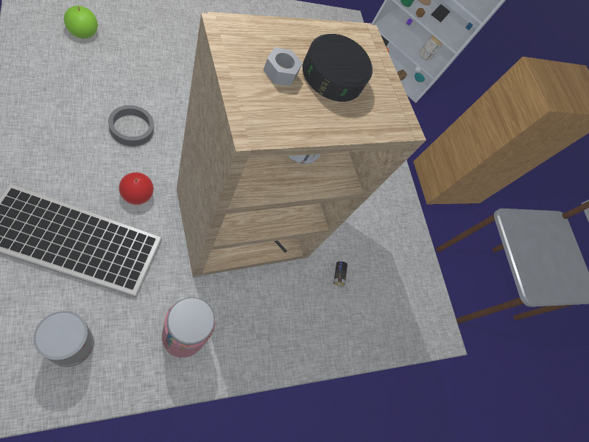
Identify whichever of the keyboard seen at x=74, y=241 and the surface at x=498, y=421 lies farther from the camera. the surface at x=498, y=421
The can seen at x=337, y=67 to the nut seen at x=284, y=61, how far? No need to be exact. Don't use digits. three inches
Depth of the nut seen at x=284, y=61 from the viewer? No need to be exact. Don't use digits. twenty-one inches
Which one is more in the foreground, the surface at x=353, y=158 or the can seen at x=337, y=67? the can seen at x=337, y=67
Which one is closer to the lens, the surface at x=528, y=318 or the surface at x=108, y=244, in this image? the surface at x=108, y=244
